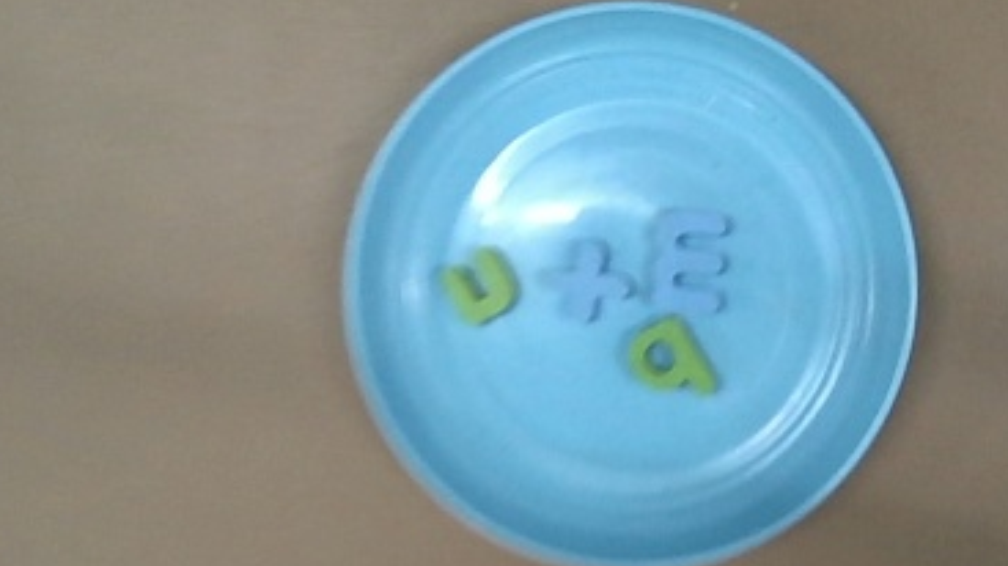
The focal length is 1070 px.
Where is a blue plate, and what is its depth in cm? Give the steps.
Pixel: (630, 292)
Opposite edges: (344, 288), (915, 288)
Size in pixels = 915 - 344 = 571 px
True size ≈ 20.1 cm
Distance = focal length * true size / size in pixels = 1070 * 20.1 / 571 = 37.7 cm
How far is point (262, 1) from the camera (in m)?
0.397
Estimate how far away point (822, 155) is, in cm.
37.2
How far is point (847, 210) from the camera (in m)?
0.374
